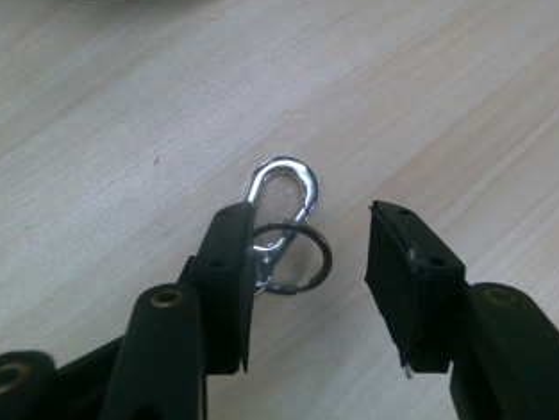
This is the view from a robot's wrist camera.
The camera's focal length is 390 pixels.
1. Estimate the camera's range to the silver carabiner seen at column 284, row 184. I need it in cm. Round it. Spell it out.
fourteen centimetres
2. Who is nearer to the camera, the spot at column 77, row 378 or the spot at column 308, row 242?
the spot at column 77, row 378
3. How far into the scene is the spot at column 9, row 227, counting from the camera (cm)? Round it. Spell it out.
twelve centimetres
4. Is it more than 21 centimetres from the camera to the spot at column 236, row 147? Write 1 for yes and 0 for no.
0
